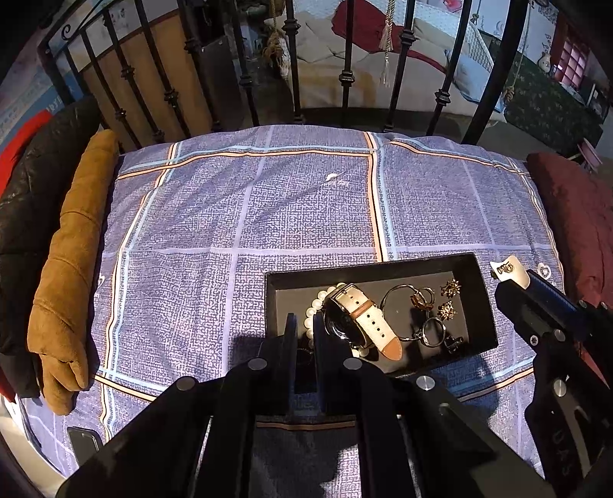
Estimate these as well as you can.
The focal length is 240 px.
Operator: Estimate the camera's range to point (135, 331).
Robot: 195mm
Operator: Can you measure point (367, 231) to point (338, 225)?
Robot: 32mm
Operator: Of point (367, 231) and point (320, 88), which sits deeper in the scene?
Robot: Point (320, 88)
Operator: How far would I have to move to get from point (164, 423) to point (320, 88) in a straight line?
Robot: 1024mm
